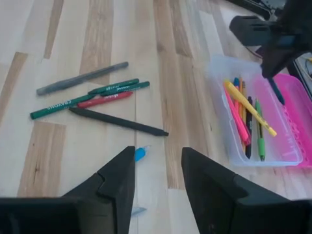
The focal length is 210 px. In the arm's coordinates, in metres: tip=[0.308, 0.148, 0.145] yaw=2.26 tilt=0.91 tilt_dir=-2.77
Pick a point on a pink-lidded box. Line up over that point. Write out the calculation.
Pink-lidded box: pixel (269, 123)
Spot straight below the gripper: (96, 195)
Offset right in the picture ≈ 0.319 m
Offset up in the picture ≈ 0.147 m
Picture right, in the arm's axes = (cos(yaw), sin(yaw)) = (cos(2.26), sin(2.26)) = (-0.636, 0.772)
Picture up, in the arm's axes = (-sin(yaw), cos(yaw)) = (-0.772, -0.636)
Move = offset right × picture right + offset up × picture up = 0.319 × (-0.636, 0.772) + 0.147 × (-0.772, -0.636) = (-0.316, 0.153) m
Goal = tip + move = (0.308, 0.148) + (-0.316, 0.153) = (-0.008, 0.301) m
Distance to move = √((-0.316)² + 0.153²) = 0.351 m
Lined up before the move (within 0.02 m)? 0.351 ≥ 0.02, so no
